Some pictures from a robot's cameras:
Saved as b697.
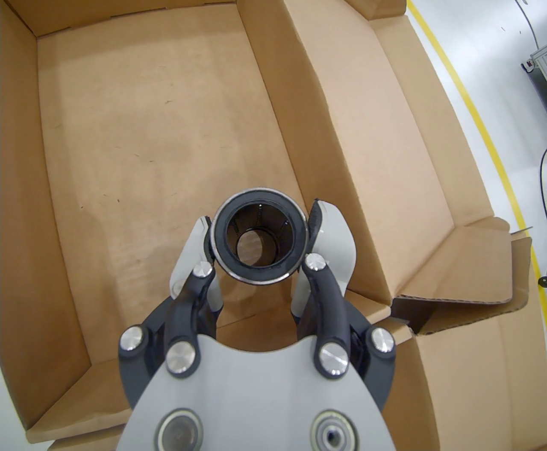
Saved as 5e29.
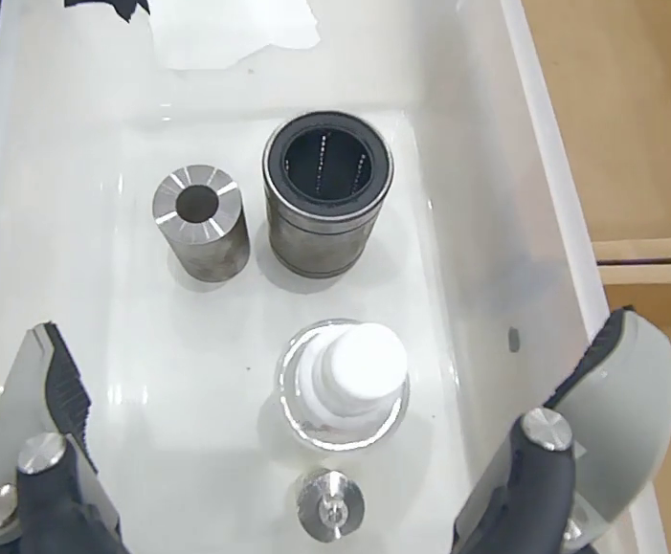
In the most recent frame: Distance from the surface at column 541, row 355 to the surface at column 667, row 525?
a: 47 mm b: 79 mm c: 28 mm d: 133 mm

d

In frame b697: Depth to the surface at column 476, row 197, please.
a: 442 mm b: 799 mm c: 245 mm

c

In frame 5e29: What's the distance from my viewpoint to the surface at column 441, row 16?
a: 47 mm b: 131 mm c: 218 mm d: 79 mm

c

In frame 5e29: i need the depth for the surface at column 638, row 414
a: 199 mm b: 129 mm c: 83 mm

c

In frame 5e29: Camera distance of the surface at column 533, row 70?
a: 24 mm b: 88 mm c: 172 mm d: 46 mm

c

